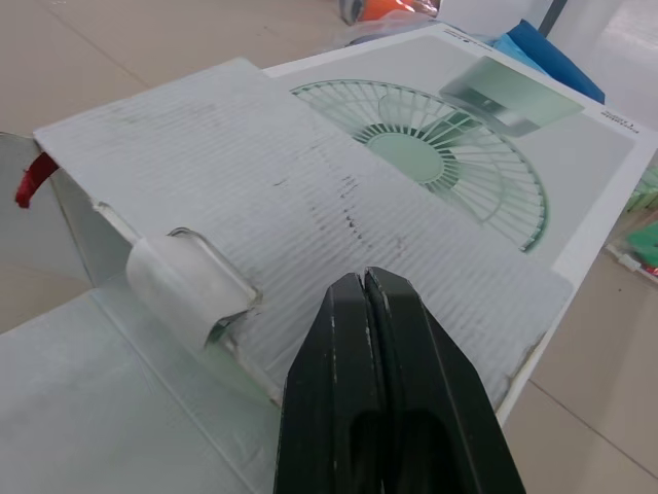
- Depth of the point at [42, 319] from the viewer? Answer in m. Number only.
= 0.170
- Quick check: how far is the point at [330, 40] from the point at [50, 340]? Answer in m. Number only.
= 0.385
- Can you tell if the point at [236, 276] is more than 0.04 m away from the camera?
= Yes
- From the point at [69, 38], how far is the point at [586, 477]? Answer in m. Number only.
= 0.450
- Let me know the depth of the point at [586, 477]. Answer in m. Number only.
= 0.165
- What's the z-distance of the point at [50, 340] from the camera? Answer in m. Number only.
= 0.165
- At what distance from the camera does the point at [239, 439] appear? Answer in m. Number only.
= 0.152
